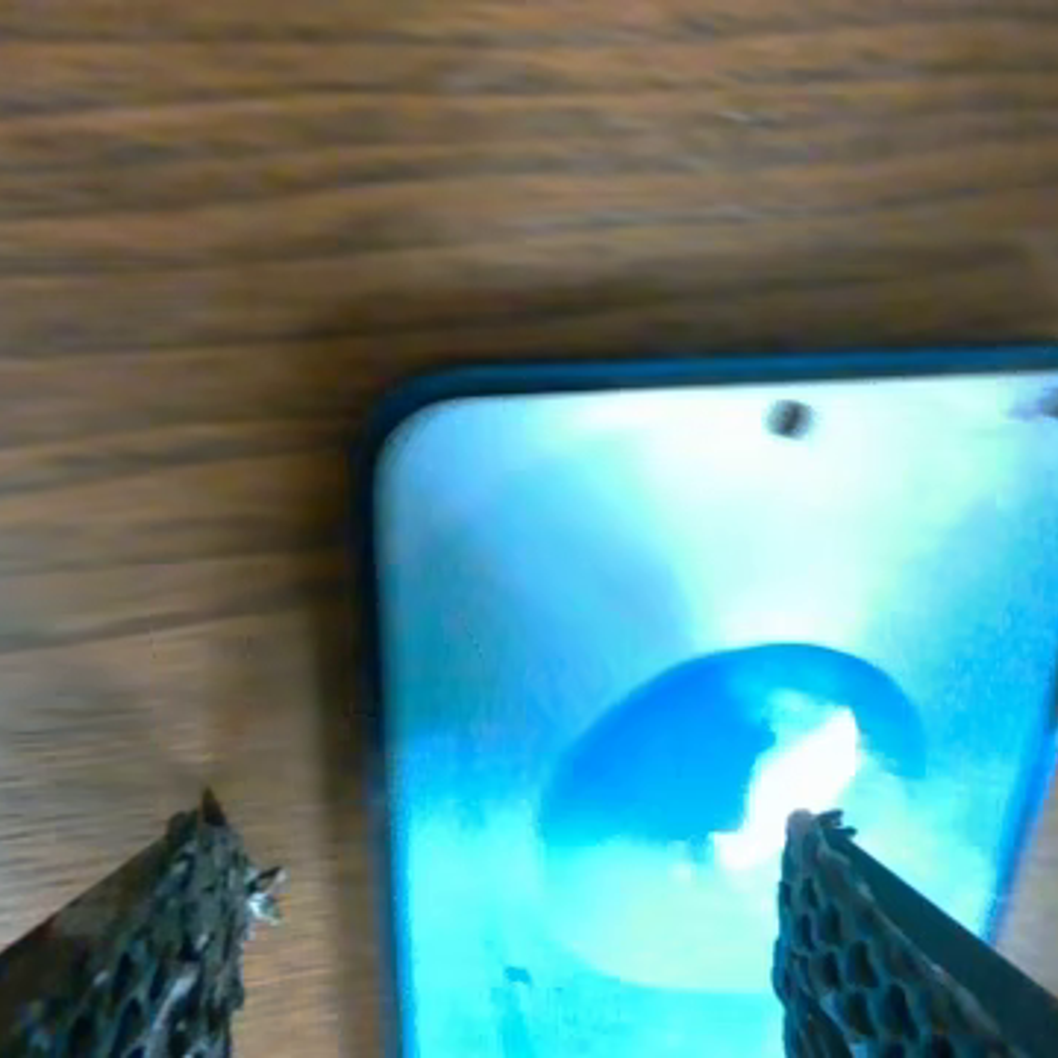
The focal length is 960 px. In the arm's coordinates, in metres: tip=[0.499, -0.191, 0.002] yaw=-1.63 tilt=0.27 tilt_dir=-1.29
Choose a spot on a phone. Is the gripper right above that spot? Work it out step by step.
Phone: at (733, 568)
Where the gripper would land: (516, 860)
Gap right in the image ~ 0.020 m
Gap up in the image ~ 0.031 m
Image right, in the arm's axes = (cos(yaw), sin(yaw)) = (cos(-1.63), sin(-1.63)) = (-0.059, -0.998)
Image up, in the arm's axes = (-sin(yaw), cos(yaw)) = (0.998, -0.059)
Move = gap right * image right + gap up * image up = 0.020 * (-0.059, -0.998) + 0.031 * (0.998, -0.059) = (0.030, -0.022) m
New position = tip + move = (0.499, -0.191) + (0.030, -0.022) = (0.529, -0.213) m
Length of the move = sqrt(0.030**2 + (-0.022)**2) = 0.037 m
Lined up (within 0.02 m)? 0.037 >= 0.02, so no
